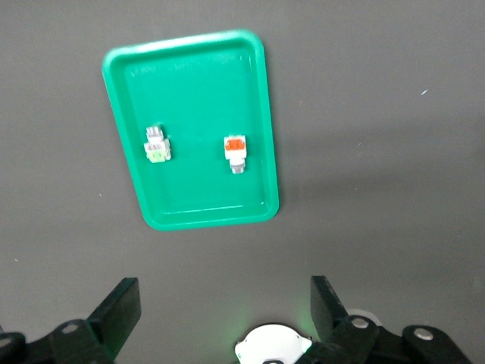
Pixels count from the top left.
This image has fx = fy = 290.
Is the green tray more than 20 cm in width?
Yes.
please estimate depth for the green tray
(Unit: centimetres) Roughly is fine.
50 cm.
